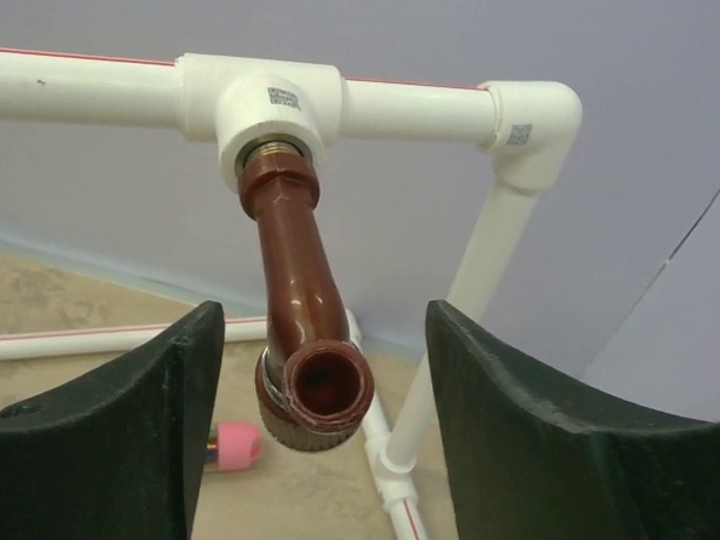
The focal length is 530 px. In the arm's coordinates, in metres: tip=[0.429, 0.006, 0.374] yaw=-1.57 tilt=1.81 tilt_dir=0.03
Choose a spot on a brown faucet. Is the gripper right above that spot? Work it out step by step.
Brown faucet: pixel (315, 379)
Where the gripper would land: (324, 311)
Error right in the image ~ -0.003 m
Error up in the image ~ -0.031 m
Image right, in the arm's axes = (cos(yaw), sin(yaw)) = (cos(-1.57), sin(-1.57)) = (0.001, -1.000)
Image up, in the arm's axes = (-sin(yaw), cos(yaw)) = (1.000, 0.001)
Move = error right * image right + error up * image up = -0.003 * (0.001, -1.000) + (-0.031) * (1.000, 0.001) = (-0.031, 0.003) m
Goal = tip + move = (0.429, 0.006) + (-0.031, 0.003) = (0.398, 0.009) m
Distance to move = sqrt((-0.031)**2 + 0.003**2) = 0.031 m
Lined up (within 0.02 m)? 0.031 >= 0.02, so no
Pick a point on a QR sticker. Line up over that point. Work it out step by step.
QR sticker: pixel (522, 128)
Where the gripper would land: (324, 311)
Error right in the image ~ 0.085 m
Error up in the image ~ 0.112 m
Image right, in the arm's axes = (cos(yaw), sin(yaw)) = (cos(-1.57), sin(-1.57)) = (0.001, -1.000)
Image up, in the arm's axes = (-sin(yaw), cos(yaw)) = (1.000, 0.001)
Move = error right * image right + error up * image up = 0.085 * (0.001, -1.000) + 0.112 * (1.000, 0.001) = (0.112, -0.085) m
Goal = tip + move = (0.429, 0.006) + (0.112, -0.085) = (0.541, -0.079) m
Distance to move = sqrt(0.112**2 + (-0.085)**2) = 0.141 m
Lined up before moving (within 0.02 m)? 0.141 >= 0.02, so no
